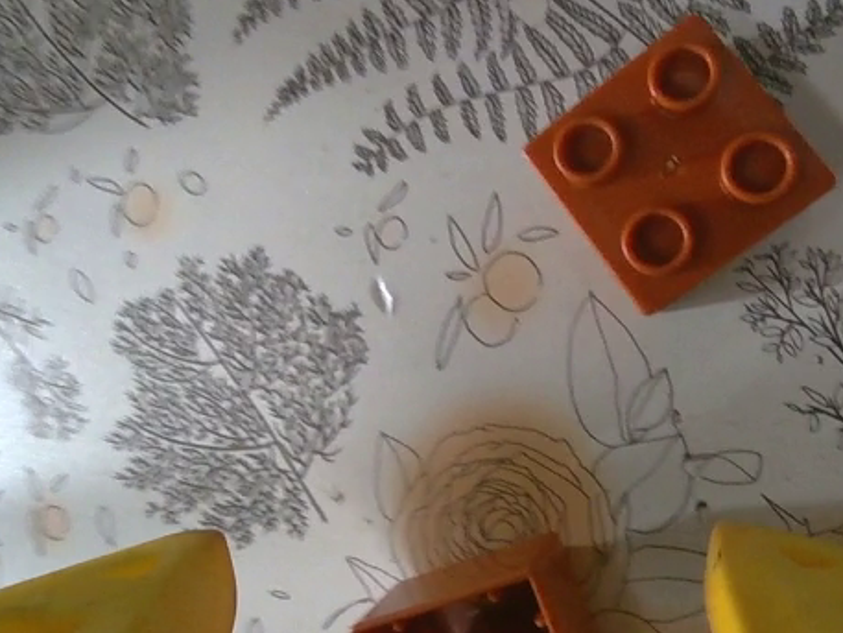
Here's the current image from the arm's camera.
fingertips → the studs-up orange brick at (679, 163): 6.1 cm
